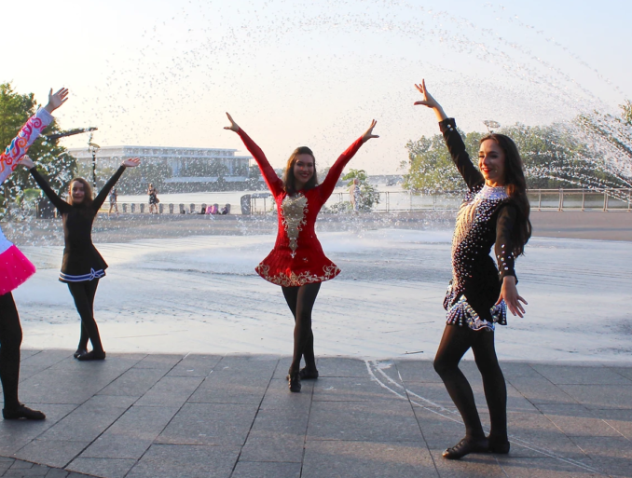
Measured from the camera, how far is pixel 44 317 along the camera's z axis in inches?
358

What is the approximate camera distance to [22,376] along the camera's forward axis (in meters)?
5.95

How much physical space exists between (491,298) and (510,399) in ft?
5.36

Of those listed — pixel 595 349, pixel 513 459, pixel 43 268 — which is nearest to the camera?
pixel 513 459

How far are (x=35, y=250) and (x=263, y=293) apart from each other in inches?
376

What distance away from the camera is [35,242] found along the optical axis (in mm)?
21176

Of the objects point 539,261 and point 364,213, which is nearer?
point 539,261

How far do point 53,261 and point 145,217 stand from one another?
18.6m

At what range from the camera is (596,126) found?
55.0 ft

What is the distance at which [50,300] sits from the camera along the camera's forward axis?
1033 cm

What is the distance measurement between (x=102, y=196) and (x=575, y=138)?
12835 millimetres

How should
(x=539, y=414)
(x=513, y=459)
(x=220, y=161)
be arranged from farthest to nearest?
(x=220, y=161) > (x=539, y=414) > (x=513, y=459)

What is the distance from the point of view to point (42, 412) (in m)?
4.94

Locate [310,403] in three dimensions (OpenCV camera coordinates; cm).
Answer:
(-4, 114, 523)

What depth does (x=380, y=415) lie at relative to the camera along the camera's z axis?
4.99 m

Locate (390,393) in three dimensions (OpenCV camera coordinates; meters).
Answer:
(0.54, 1.12, 5.50)

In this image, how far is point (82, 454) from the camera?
423cm

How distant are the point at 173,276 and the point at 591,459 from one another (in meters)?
9.55

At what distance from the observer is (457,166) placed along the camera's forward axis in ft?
15.1

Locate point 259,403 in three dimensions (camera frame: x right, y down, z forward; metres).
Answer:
(-0.39, 1.14, 5.20)

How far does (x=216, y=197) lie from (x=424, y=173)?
1673 centimetres

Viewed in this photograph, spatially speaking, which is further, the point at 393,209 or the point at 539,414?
the point at 393,209

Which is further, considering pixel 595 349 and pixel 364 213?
pixel 364 213
